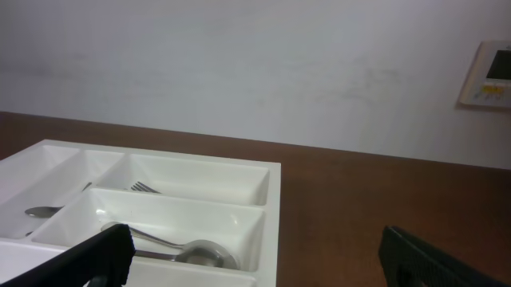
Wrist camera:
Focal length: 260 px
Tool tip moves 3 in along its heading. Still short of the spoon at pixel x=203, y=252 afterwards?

yes

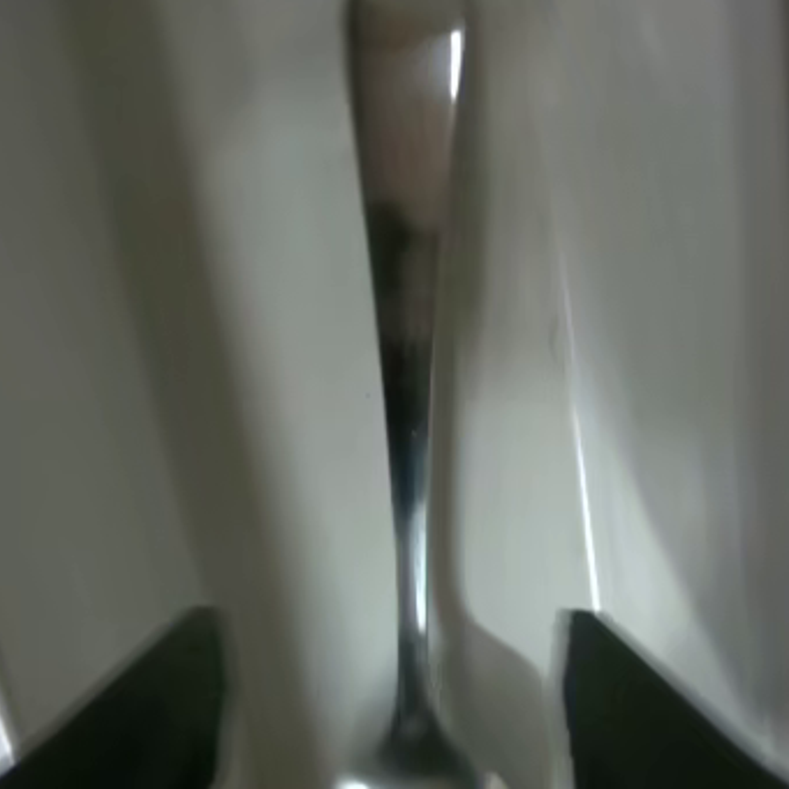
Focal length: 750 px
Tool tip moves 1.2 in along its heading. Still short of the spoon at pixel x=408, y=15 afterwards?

yes

